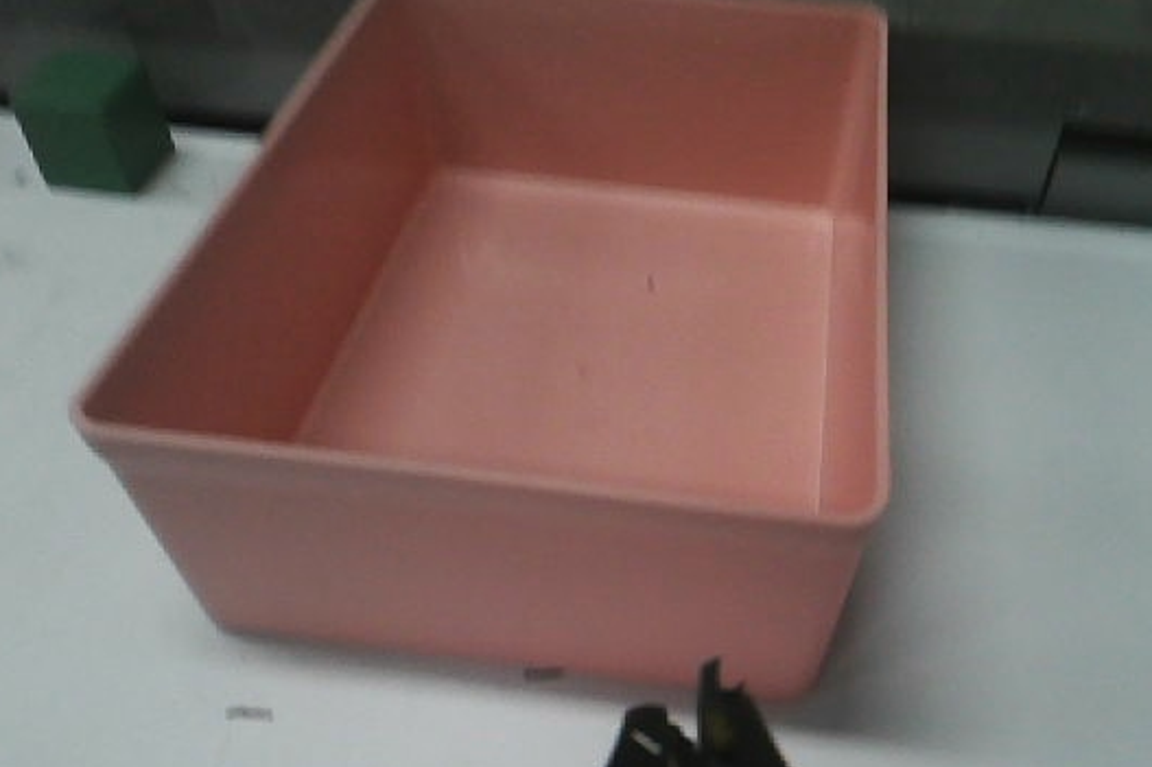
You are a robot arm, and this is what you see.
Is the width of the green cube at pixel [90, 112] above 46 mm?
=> Yes.
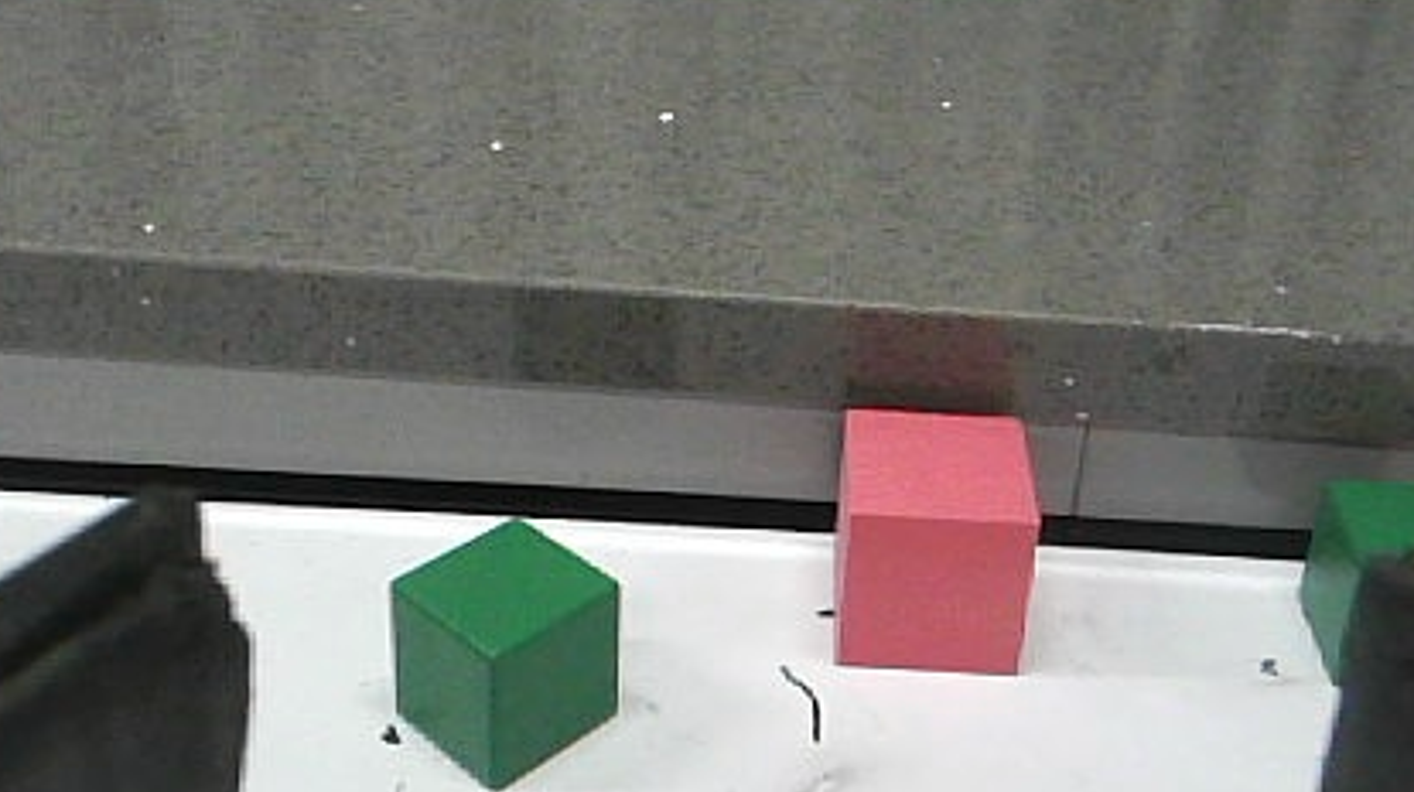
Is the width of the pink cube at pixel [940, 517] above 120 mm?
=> No.
